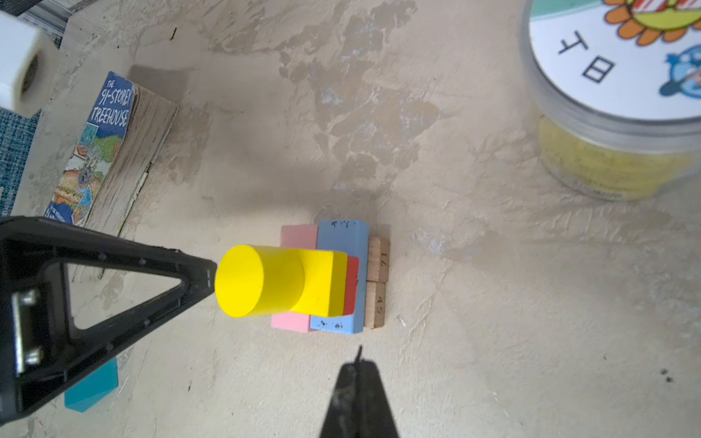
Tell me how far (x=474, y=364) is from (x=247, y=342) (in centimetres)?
16.4

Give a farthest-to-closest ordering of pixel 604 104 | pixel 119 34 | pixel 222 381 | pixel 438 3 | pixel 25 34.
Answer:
pixel 119 34 > pixel 222 381 > pixel 438 3 > pixel 25 34 > pixel 604 104

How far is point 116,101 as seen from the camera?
38.0 cm

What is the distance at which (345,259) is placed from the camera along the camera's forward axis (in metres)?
0.186

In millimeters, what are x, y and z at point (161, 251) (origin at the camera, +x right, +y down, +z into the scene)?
(-87, 13, 163)

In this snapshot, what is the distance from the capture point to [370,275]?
212mm

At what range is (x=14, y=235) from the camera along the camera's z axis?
0.126 meters

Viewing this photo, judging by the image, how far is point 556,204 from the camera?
18.2cm

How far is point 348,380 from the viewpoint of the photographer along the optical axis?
0.088 m

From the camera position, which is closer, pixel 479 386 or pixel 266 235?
pixel 479 386

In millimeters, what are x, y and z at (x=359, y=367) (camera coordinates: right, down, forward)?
(3, 36, 94)

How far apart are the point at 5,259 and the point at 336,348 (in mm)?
168

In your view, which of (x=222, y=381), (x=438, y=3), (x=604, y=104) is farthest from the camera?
(x=222, y=381)

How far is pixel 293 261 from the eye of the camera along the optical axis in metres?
0.177

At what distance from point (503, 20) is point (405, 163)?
0.106 metres

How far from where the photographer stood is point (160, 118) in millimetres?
357

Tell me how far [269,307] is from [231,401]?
14.3 centimetres

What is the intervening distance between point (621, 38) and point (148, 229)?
389mm

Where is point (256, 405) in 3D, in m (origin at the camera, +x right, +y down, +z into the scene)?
(-0.065, 0.121, 0.256)

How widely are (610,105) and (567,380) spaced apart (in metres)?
0.127

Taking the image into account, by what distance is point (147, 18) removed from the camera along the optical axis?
44.2 centimetres

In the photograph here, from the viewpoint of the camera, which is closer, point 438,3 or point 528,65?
point 528,65

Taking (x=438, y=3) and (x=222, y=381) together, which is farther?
(x=222, y=381)
